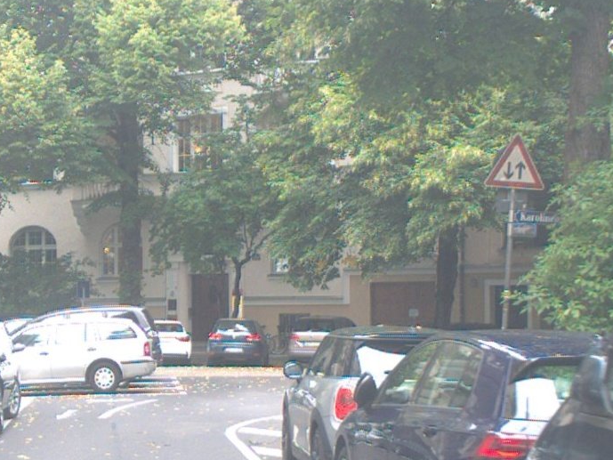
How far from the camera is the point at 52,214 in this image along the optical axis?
58530mm

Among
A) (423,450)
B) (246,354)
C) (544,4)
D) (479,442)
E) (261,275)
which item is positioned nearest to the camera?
(479,442)

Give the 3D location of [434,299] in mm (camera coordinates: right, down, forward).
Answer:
(4576, 2381, 52555)

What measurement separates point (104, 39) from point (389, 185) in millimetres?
9697

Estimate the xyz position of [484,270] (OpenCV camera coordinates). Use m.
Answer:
(6.22, 1.36, 51.65)

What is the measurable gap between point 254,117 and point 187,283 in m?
10.6

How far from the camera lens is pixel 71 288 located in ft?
167

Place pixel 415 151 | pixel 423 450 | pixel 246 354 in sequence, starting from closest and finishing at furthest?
1. pixel 423 450
2. pixel 415 151
3. pixel 246 354

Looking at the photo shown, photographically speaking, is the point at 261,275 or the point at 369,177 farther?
the point at 261,275

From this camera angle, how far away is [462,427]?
780cm

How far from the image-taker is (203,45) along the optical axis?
139 ft

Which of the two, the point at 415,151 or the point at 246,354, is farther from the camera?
the point at 246,354

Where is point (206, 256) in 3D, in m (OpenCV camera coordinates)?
(-3.86, 0.98, 55.66)

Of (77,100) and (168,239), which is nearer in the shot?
(77,100)

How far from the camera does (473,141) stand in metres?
40.5

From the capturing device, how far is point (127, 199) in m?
49.2

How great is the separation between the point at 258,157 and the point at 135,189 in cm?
715

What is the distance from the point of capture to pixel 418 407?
852 centimetres

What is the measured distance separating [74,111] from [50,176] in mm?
6267

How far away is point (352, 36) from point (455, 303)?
3377 centimetres

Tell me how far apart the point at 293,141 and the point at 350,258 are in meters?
3.94

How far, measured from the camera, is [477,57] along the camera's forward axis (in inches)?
799

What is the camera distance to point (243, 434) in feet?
59.4
